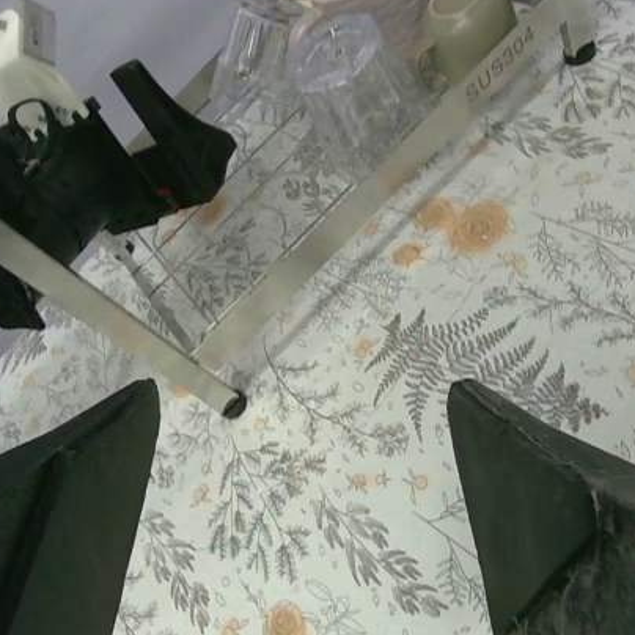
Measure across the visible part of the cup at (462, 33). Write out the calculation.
Real size: about 5.5 cm
Endpoints: (430, 1), (485, 55)
Size in the image = sqrt((485 - 430)^2 + (55 - 1)^2) = 77 px
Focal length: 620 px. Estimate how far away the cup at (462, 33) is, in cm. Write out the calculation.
Distance from the camera = focal length * real size / size in the image = 620 * 5.5 / 77 = 44.3 cm
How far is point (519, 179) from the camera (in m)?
0.449
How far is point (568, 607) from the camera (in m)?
0.084
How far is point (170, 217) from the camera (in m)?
0.642
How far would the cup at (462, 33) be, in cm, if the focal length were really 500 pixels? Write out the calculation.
Distance from the camera = focal length * real size / size in the image = 500 * 5.5 / 77 = 35.7 cm
